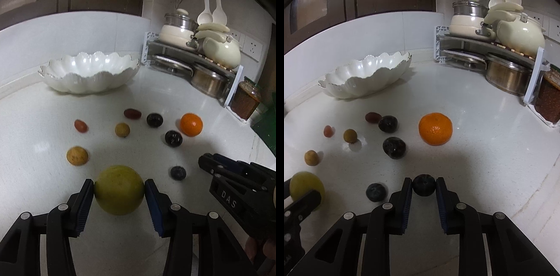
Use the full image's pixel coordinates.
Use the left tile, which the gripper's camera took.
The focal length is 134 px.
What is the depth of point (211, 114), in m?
0.292
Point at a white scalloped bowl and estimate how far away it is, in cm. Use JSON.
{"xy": [68, 79], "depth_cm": 22.6}
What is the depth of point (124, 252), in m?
0.106
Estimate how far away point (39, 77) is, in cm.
35.9
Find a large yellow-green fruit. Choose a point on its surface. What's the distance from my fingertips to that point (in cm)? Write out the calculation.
Where the fingertips would meet: pixel (118, 182), depth ≈ 13.1 cm
Large yellow-green fruit: pixel (119, 189), depth ≈ 10.0 cm
Forward = object depth − fingertip depth = 10.0 − 13.1 = -3.1 cm
Right of the fingertips ≈ 0.0 cm
Down from the fingertips ≈ -0.2 cm
Total distance = √(forward² + right² + down²) = √((-3.1)² + 0.0² + (-0.2)²) = 3.1 cm
